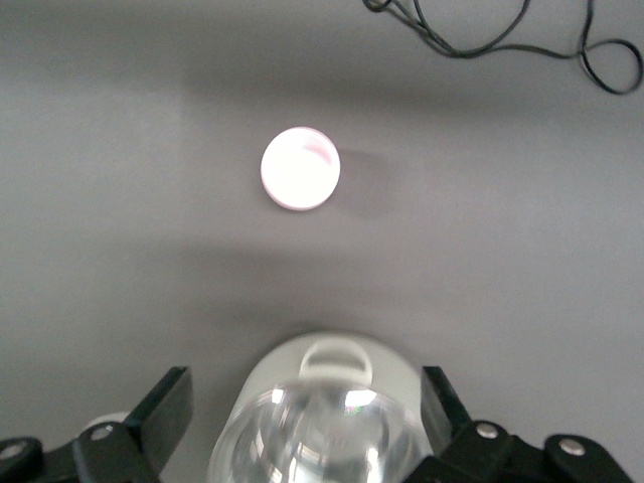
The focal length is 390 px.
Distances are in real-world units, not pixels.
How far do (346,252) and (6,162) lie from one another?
451mm

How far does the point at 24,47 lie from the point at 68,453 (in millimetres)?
554

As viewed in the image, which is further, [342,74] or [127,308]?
[127,308]

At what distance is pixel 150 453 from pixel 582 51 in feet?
1.732

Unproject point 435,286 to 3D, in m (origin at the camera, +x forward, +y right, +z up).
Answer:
(0.478, 0.135, -0.053)

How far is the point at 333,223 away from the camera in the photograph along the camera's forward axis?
18.72 inches

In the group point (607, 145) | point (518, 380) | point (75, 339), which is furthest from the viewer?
point (75, 339)

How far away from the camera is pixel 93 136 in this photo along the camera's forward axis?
0.481 metres

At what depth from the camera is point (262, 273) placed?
0.493 m

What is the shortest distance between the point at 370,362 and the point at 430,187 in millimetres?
212

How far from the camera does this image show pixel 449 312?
1.581ft

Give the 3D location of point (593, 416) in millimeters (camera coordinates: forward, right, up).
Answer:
(489, 340, -220)

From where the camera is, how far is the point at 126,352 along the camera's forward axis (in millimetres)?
528

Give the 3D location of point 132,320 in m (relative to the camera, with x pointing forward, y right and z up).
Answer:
(0.519, -0.258, -0.104)

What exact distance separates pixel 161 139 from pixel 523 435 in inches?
23.40

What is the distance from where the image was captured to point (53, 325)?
53.0 cm

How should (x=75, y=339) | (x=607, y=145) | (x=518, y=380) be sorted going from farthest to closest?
1. (x=75, y=339)
2. (x=518, y=380)
3. (x=607, y=145)

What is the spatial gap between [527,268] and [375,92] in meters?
0.276

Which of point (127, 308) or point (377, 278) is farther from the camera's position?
point (127, 308)

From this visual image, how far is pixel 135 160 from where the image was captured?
18.96 inches

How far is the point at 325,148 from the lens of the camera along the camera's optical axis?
429 millimetres

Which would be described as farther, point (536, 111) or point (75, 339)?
point (75, 339)

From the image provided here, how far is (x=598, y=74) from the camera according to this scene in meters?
0.425
